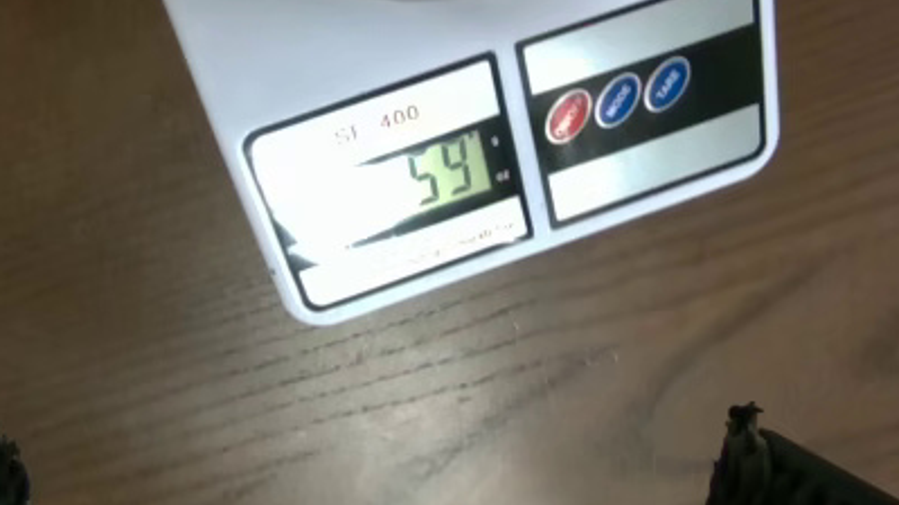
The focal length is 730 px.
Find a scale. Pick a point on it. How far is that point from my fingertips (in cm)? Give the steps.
Where the fingertips would meet: at (364, 471), depth ≈ 9.5 cm
Scale: at (454, 129), depth ≈ 19.2 cm
Ahead = object depth - fingertip depth = 19.2 - 9.5 = 9.7 cm
Right of the fingertips ≈ 2.2 cm
Down from the fingertips ≈ -5.5 cm
Straight-line distance = √(ahead² + right² + down²) = √(9.7² + 2.2² + (-5.5)²) = 11.4 cm
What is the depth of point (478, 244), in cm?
20.7
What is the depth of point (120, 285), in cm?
21.3
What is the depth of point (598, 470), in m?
0.256
